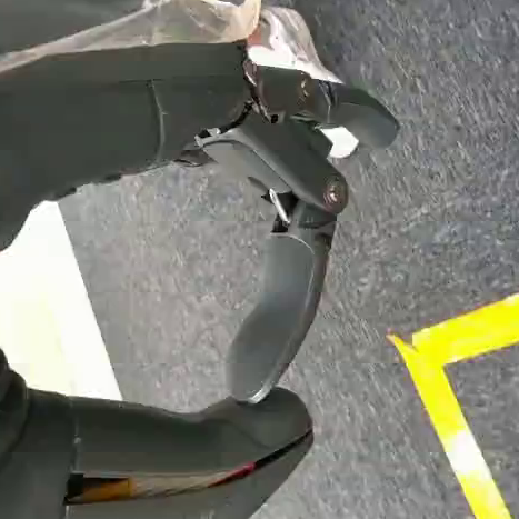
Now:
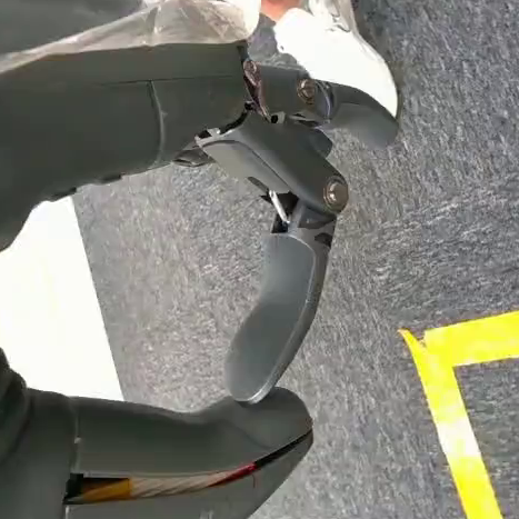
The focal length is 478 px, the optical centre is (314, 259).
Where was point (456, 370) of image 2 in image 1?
[445, 368]
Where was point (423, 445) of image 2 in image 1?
[425, 447]
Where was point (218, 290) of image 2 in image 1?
[216, 320]
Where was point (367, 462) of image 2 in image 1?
[373, 472]
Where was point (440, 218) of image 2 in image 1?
[413, 224]
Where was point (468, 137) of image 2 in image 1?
[429, 146]
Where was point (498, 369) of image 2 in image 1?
[484, 362]
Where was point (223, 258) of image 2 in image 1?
[219, 287]
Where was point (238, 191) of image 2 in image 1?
[227, 221]
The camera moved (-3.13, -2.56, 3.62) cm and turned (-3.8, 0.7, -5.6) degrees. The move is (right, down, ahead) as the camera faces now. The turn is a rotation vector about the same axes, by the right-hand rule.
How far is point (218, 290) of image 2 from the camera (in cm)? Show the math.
In image 1: (216, 320)
Lens distortion: small
Without the rotation = (216, 320) rotated by (3.8, -0.7, 5.6) degrees = (207, 278)
Disparity in y = 278 − 290 = -12 px
Pixels from centre = 278 − 259 = 19 px
Depth = (focal length × move down − pixels from centre × move ahead) ÷ disparity = (478 × (-2.56) − 19 × 3.62) ÷ (-12) = (-1223.68 − 68.78) ÷ (-12) = -1292.46 ÷ (-12) = 107.7 cm
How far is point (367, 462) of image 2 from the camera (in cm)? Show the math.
In image 1: (373, 472)
Lens distortion: small
Without the rotation = (373, 472) rotated by (3.8, -0.7, 5.6) degrees = (347, 439)
Disparity in y = 439 − 462 = -23 px
Pixels from centre = 439 − 259 = 180 px
Depth = (focal length × move down − pixels from centre × move ahead) ÷ disparity = (478 × (-2.56) − 180 × 3.62) ÷ (-23) = (-1223.68 − 651.6) ÷ (-23) = -1875.28 ÷ (-23) = 81.5 cm
